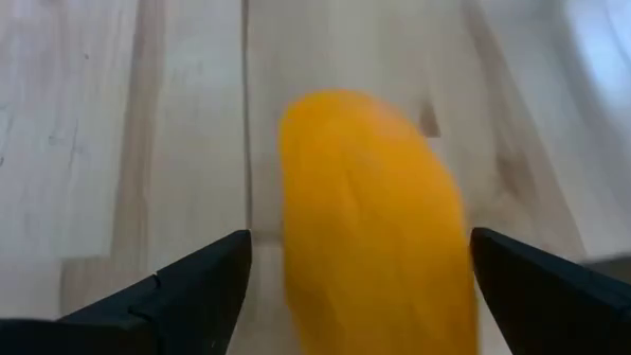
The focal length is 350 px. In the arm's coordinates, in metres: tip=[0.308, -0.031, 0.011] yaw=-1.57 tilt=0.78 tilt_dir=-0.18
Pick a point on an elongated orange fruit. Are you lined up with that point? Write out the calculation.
Elongated orange fruit: at (371, 244)
Spot straight below the gripper: (370, 247)
Error right in the picture ~ -0.006 m
Error up in the picture ~ -0.005 m
Picture right, in the arm's axes = (cos(yaw), sin(yaw)) = (cos(-1.57), sin(-1.57)) = (0.001, -1.000)
Picture up, in the arm's axes = (-sin(yaw), cos(yaw)) = (1.000, 0.001)
Move = error right * picture right + error up * picture up = -0.006 * (0.001, -1.000) + (-0.005) * (1.000, 0.001) = (-0.005, 0.006) m
New position = tip + move = (0.308, -0.031) + (-0.005, 0.006) = (0.303, -0.025) m
Length of the move = sqrt((-0.005)**2 + 0.006**2) = 0.008 m
Lined up (within 0.02 m)? 0.008 < 0.02, so yes
